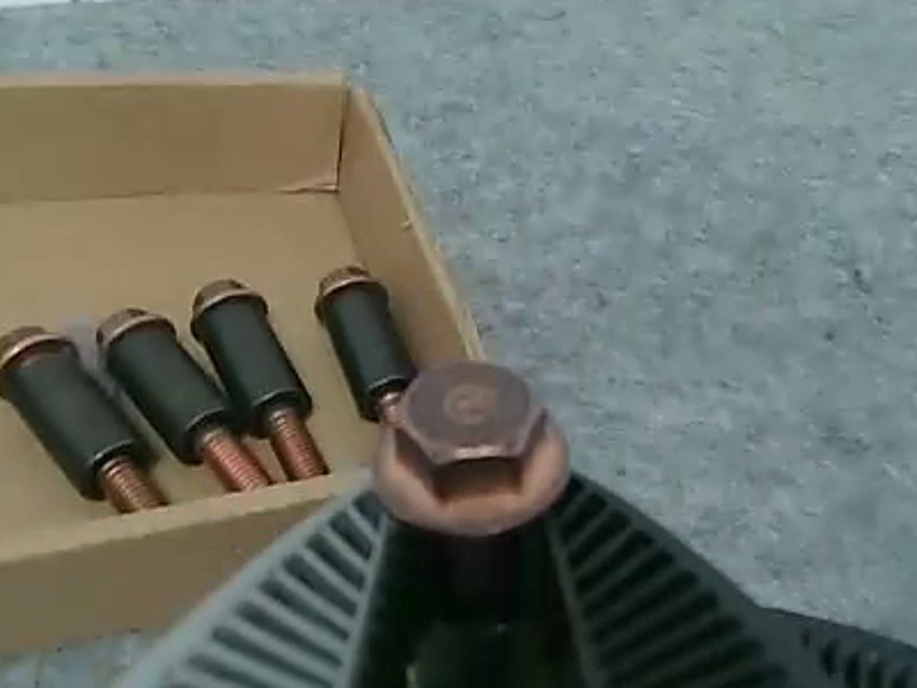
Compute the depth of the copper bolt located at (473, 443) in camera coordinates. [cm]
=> 11.5 centimetres.
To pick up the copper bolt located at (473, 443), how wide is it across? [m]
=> 0.020 metres.
